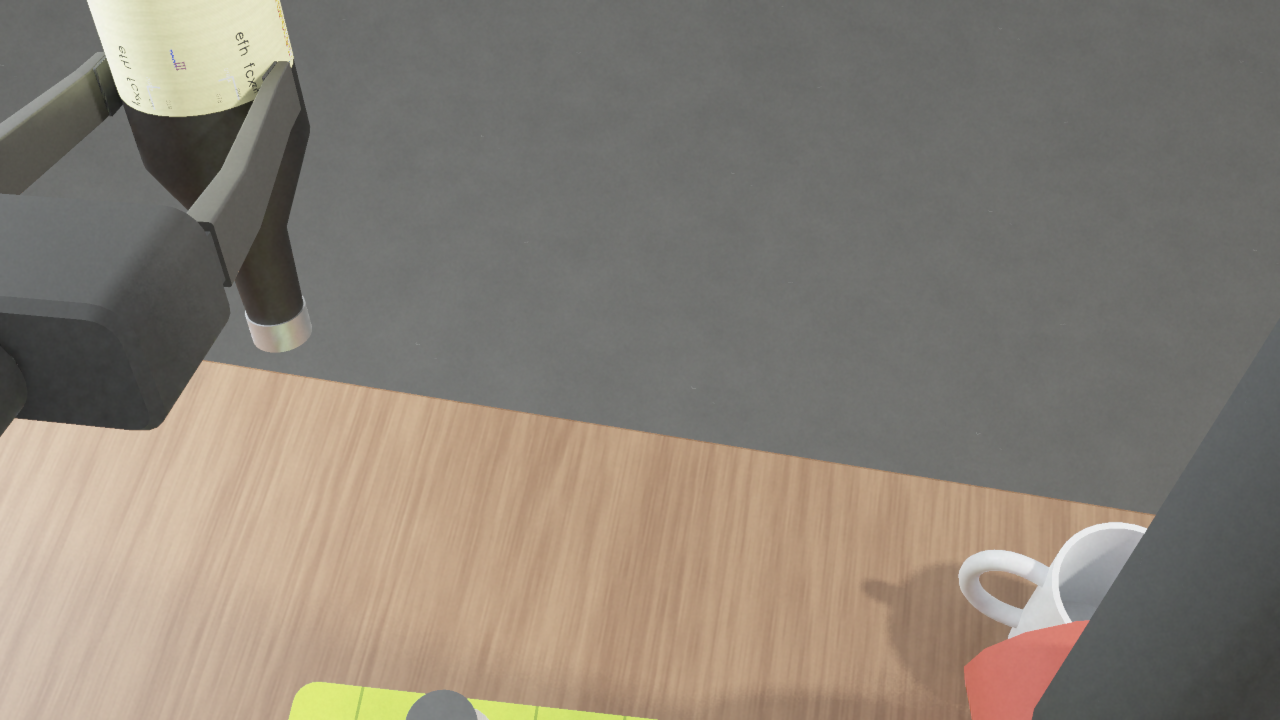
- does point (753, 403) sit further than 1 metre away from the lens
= Yes
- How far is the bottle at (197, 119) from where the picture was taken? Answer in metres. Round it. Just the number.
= 0.60
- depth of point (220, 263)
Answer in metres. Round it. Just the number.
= 0.52
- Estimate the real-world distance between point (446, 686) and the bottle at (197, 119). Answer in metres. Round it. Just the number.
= 0.30
